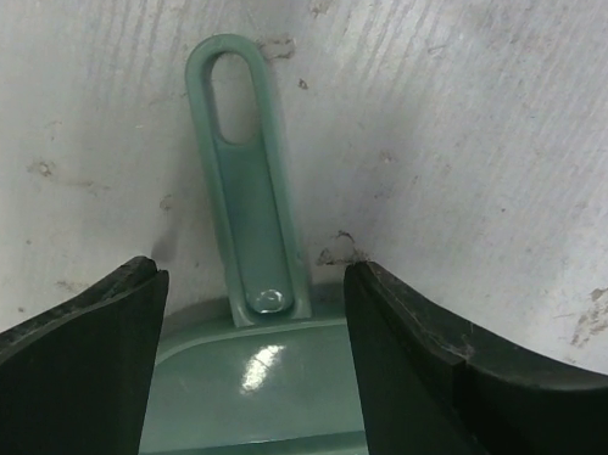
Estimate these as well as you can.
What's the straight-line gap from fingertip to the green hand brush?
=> 2.0 inches
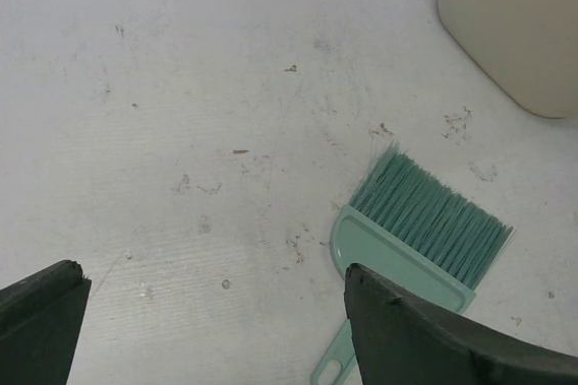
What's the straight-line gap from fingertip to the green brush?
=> 10.1 inches
